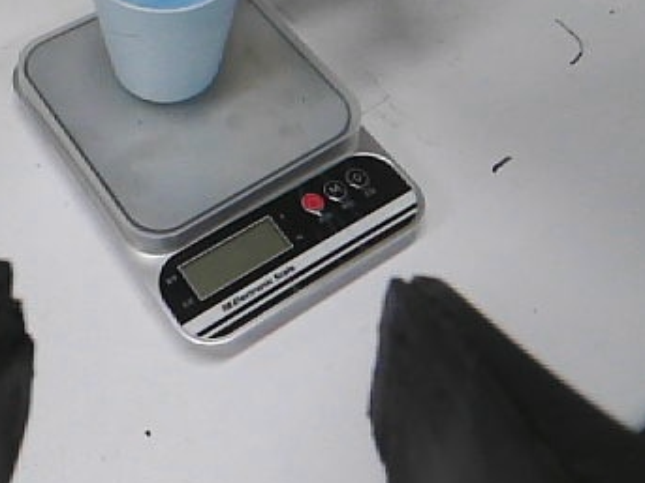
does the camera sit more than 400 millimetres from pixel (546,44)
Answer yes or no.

Yes.

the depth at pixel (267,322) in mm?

About 445 millimetres.

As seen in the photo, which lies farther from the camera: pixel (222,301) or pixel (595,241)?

Pixel (595,241).

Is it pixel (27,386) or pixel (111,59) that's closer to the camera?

Pixel (27,386).

